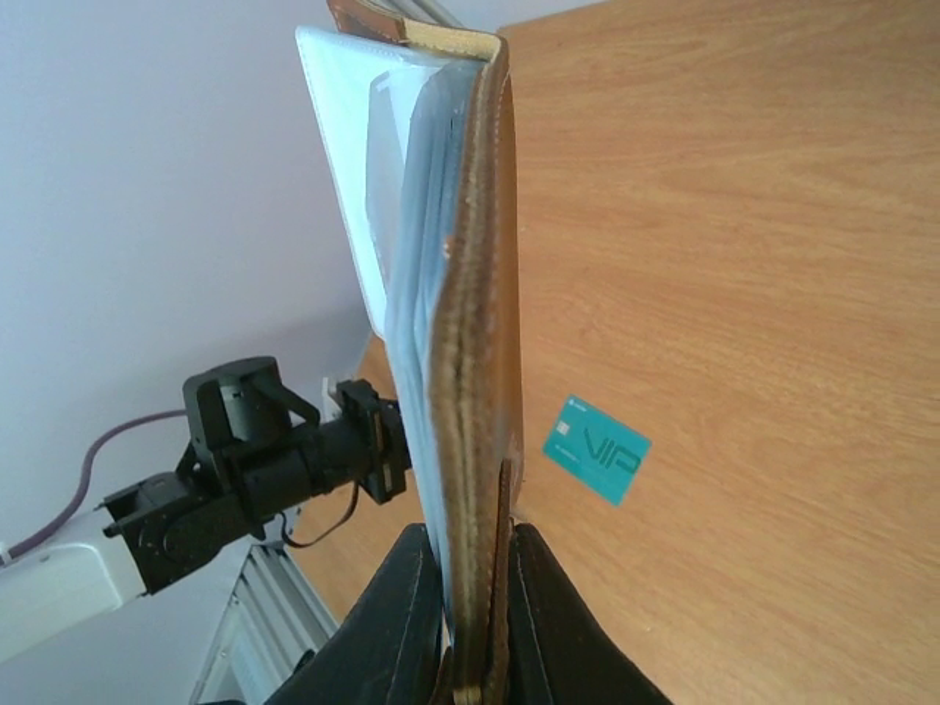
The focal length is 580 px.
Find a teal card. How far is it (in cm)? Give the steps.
Location: (602, 451)
Opposite edges: (578, 477), (612, 419)
Span in pixels = sqrt((612 - 578)**2 + (477 - 419)**2) = 67 px
Physical span ~ 5.2 cm
Depth = focal length * physical span / span in pixels = 580 * 5.2 / 67 = 45.0 cm
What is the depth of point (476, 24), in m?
0.723
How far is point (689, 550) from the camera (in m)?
0.368
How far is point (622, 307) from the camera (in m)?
0.459
